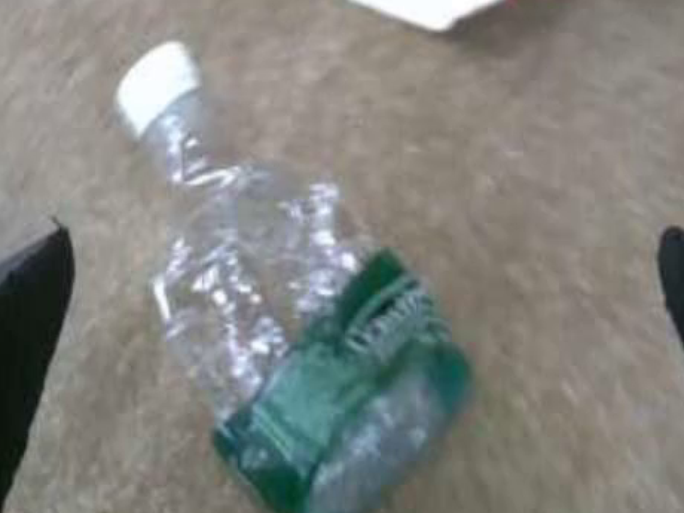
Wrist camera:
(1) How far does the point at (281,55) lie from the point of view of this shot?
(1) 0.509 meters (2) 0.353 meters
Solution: (2) 0.353 meters
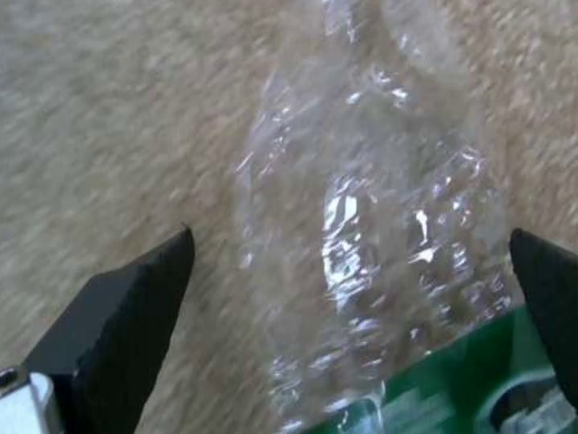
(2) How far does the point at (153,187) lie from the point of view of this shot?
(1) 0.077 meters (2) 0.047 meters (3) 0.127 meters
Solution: (3) 0.127 meters
